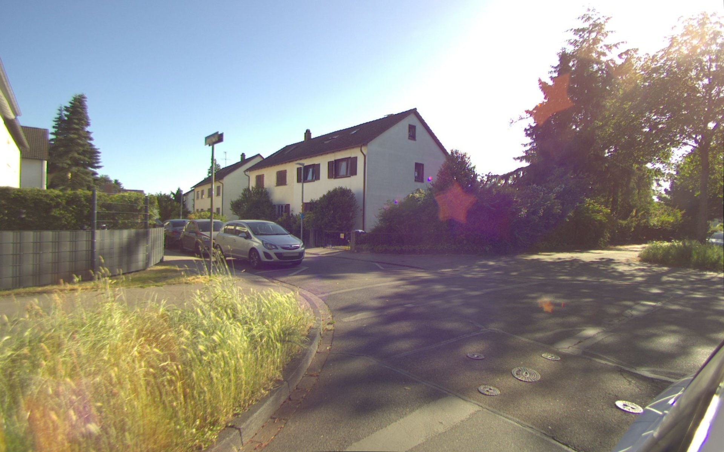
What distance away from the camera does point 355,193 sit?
24.4 metres

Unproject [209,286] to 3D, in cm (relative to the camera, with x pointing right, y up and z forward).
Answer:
(-303, -128, 767)

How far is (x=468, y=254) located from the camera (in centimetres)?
1591

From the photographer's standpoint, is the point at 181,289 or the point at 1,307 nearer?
the point at 1,307

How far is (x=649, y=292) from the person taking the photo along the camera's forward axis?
27.6 feet

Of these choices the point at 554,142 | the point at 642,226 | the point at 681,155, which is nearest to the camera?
the point at 681,155

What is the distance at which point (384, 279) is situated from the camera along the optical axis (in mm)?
9347

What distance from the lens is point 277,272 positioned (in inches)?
419

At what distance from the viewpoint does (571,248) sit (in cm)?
2043

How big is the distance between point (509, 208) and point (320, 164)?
15124mm

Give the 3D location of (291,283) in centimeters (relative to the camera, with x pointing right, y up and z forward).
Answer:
(-159, -144, 902)

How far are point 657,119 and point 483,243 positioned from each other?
10.9 metres

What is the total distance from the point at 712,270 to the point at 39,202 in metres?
22.4

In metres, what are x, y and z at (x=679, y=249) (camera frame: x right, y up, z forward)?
(13.23, -1.08, 15.35)

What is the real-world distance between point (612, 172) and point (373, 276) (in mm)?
29949

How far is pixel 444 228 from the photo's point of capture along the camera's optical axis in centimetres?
1646

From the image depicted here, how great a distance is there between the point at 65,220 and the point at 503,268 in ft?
45.6

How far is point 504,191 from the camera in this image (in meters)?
16.7

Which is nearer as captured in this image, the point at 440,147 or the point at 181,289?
the point at 181,289

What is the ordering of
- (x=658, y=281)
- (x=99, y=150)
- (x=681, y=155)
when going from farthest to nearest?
(x=99, y=150)
(x=681, y=155)
(x=658, y=281)

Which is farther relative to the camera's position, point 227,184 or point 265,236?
point 227,184

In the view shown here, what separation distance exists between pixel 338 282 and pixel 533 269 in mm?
7291

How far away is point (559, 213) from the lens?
67.8ft
